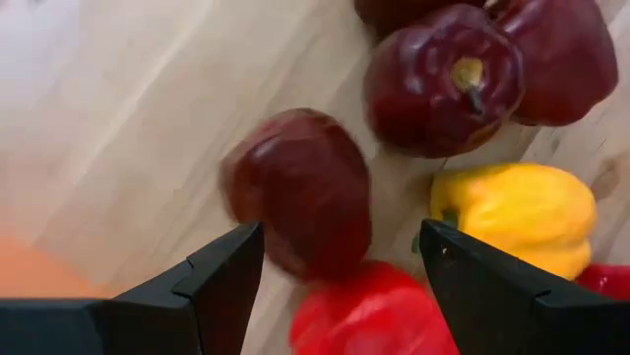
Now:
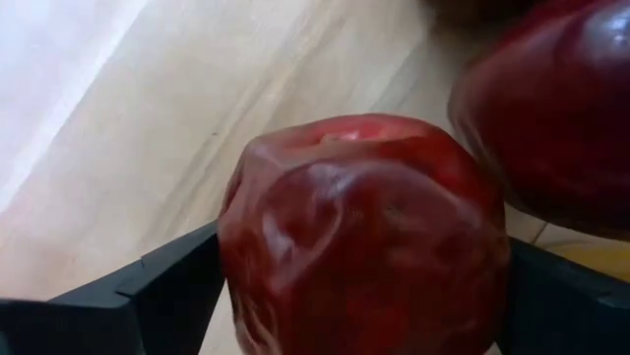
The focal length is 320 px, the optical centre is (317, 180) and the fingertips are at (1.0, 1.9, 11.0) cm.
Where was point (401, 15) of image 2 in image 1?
[354, 31]
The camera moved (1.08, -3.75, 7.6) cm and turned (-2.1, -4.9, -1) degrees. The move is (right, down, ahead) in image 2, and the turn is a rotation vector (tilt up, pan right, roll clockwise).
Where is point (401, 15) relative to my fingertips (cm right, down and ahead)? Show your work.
Match in image 1: (354, 31)
Lens distortion: small
Without the rotation = (354, 31) rotated by (2.1, 4.9, 1) degrees = (386, 15)
Shift in x = 386 - 401 = -15 px
Pixels from centre = 386 - 317 = 69 px
Depth = (focal length * move right - pixels from centre * move ahead) / shift = (320 * 1.08 - 69 * 7.6) / (-15) = (345.6 - 524.4) / (-15) = -178.8 / (-15) = 11.9 cm
Right of the camera = (x - centre x) * depth / focal length = (401 - 317) * 11.9 / 320 = 3.1 cm
Down from the camera = (y - centre y) * depth / focal length = (15 - 180) * 11.9 / 320 = -6.1 cm
From the fingertips = (right, down, depth) - fingertips = (3.1, -6.1, 11.9) - (1.0, 1.9, 11.0) = (2.1, -8.0, 0.9) cm
Between the fingers? no
